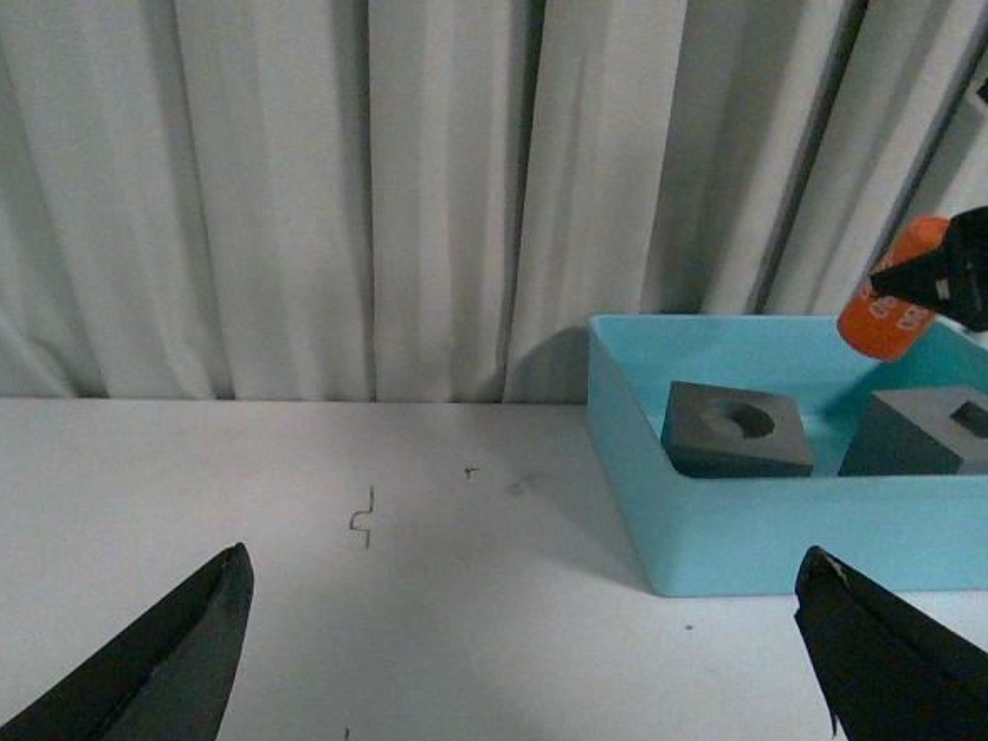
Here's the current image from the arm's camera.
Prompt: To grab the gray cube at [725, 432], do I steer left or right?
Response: Easy: right.

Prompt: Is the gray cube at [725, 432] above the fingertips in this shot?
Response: Yes.

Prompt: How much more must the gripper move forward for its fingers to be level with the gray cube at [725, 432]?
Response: Estimated 0.307m.

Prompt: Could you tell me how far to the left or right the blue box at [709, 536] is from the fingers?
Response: My estimate is 0.147m to the right.

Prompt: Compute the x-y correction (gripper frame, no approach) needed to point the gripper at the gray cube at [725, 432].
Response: It's 0.177m to the right and 0.168m down.

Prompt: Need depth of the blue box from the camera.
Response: Close to 0.399m.

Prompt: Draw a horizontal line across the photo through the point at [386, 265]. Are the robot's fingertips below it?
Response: Yes.

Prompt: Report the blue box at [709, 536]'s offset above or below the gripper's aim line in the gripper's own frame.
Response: It's 0.194m down.

